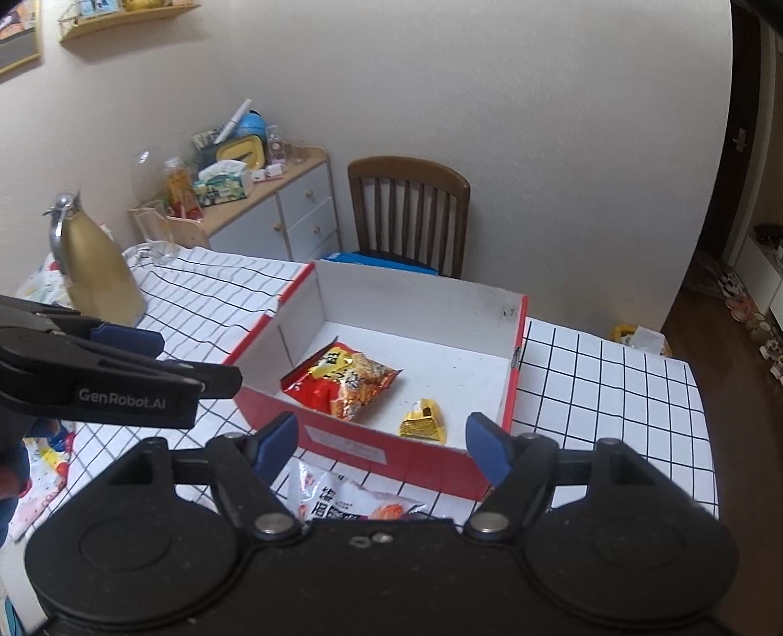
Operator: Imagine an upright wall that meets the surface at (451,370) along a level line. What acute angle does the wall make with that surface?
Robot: 88°
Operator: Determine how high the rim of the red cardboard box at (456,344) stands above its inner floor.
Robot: 4.0 inches
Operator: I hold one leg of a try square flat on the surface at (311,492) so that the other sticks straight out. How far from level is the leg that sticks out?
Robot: 85°
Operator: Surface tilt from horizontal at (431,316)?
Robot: 87°
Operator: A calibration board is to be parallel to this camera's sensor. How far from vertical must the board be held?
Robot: 41°
